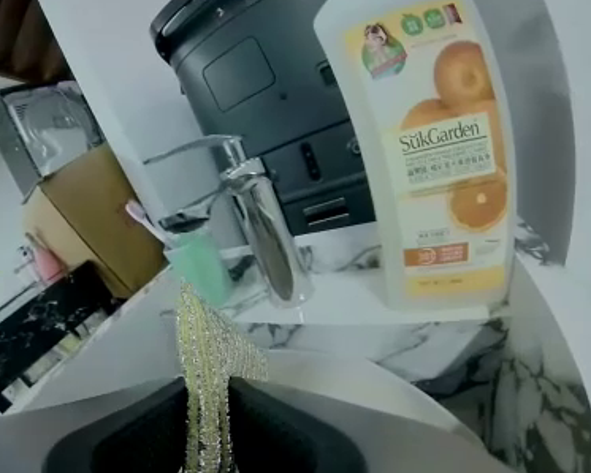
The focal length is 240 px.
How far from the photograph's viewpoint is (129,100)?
0.566 metres

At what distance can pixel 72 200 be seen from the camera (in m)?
0.476

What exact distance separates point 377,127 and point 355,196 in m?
0.446

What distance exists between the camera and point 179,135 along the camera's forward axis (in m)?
0.740

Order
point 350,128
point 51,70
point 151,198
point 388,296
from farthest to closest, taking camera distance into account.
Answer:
point 51,70 > point 151,198 > point 350,128 > point 388,296

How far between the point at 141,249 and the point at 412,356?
0.763 m

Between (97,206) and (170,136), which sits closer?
(97,206)

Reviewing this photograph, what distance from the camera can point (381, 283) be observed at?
24.1 cm

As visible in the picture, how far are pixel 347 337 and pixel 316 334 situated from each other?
2.9cm

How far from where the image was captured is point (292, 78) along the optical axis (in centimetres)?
49.0

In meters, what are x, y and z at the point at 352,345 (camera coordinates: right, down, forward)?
(0.056, 0.097, 0.214)

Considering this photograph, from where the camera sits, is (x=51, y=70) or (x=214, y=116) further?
(x=51, y=70)

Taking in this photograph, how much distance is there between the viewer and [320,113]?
515 mm

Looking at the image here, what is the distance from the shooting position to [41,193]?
0.408m

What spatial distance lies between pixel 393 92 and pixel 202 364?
6.76 inches

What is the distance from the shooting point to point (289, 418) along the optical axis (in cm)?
6.4

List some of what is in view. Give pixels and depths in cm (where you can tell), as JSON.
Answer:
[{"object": "soap bottle", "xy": [433, 124]}, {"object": "counter", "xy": [346, 304], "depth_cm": 22.9}]

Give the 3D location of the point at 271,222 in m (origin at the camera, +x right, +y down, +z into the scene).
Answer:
(-0.021, -0.013, 0.221)
